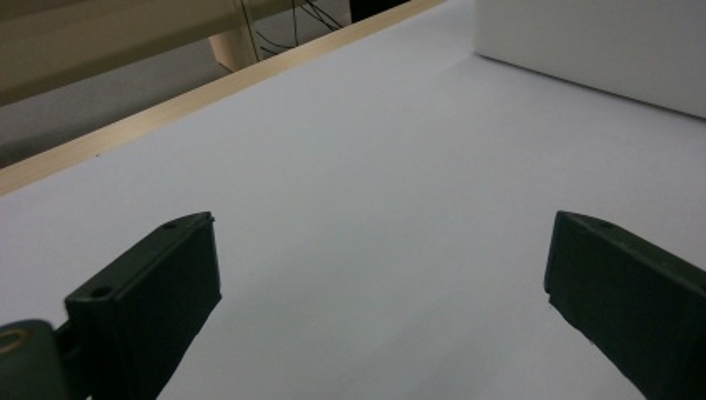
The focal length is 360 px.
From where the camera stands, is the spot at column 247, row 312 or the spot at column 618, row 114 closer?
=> The spot at column 247, row 312.
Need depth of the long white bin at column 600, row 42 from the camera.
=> Approx. 30.7 cm.
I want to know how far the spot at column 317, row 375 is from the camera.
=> Approx. 17.8 cm.
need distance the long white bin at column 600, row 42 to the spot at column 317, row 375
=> Approx. 34.4 cm.
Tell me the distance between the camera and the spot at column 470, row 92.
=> Approx. 35.6 cm.
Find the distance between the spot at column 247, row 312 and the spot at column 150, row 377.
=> Approx. 14.4 cm.
